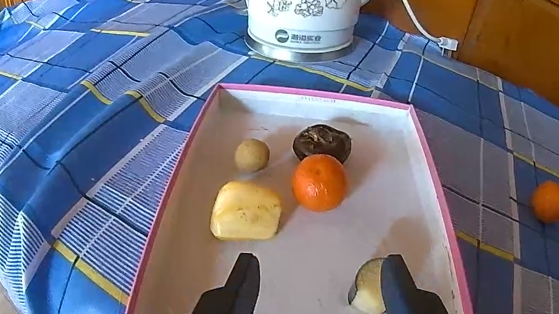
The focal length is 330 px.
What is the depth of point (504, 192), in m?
0.290
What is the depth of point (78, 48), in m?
0.389
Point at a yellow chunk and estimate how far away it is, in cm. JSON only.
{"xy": [246, 212], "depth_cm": 20.1}
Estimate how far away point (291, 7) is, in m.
0.348
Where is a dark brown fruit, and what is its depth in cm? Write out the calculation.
Pixel: (322, 143)
Opposite edges: (293, 140), (351, 146)
Size in pixels = √((351 - 293)² + (146 - 140)²) = 58 px
Real size ≈ 4.6 cm
Distance = focal length × real size / size in pixels = 330 × 4.6 / 58 = 26.2 cm
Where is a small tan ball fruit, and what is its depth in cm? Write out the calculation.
Pixel: (252, 155)
Opposite edges: (234, 155), (269, 155)
Size in pixels = 269 - 234 = 35 px
Real size ≈ 2.7 cm
Distance = focal length × real size / size in pixels = 330 × 2.7 / 35 = 25.5 cm
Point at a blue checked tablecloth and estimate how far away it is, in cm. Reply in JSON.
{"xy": [79, 101], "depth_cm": 28.0}
